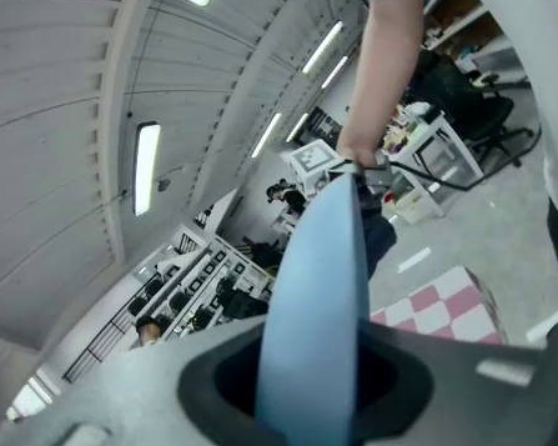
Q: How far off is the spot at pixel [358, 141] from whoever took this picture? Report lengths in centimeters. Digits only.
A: 29
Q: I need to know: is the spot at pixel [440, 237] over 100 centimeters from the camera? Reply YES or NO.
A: YES
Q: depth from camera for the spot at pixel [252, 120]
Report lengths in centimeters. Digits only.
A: 386
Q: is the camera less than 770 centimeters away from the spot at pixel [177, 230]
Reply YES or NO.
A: YES
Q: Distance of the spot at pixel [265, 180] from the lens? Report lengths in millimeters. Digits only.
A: 4918
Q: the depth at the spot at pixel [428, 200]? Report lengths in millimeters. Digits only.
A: 1448
